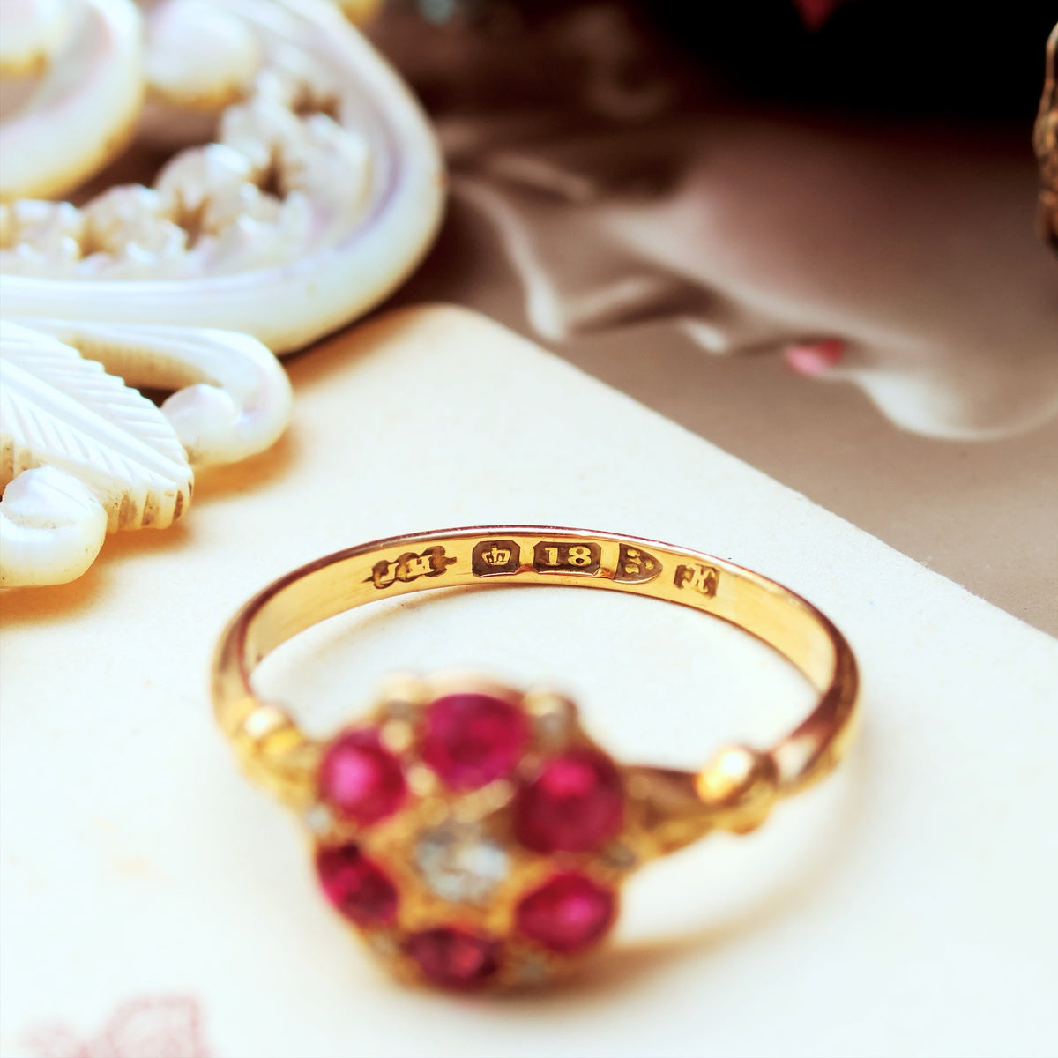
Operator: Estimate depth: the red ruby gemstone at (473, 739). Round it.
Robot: 0.05 m
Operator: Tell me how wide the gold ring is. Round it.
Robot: 0.02 m
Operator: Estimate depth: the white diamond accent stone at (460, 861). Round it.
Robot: 0.05 m
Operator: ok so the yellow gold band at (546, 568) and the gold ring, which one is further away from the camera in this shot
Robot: the yellow gold band
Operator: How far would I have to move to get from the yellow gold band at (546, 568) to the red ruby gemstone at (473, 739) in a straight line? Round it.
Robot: 0.02 m
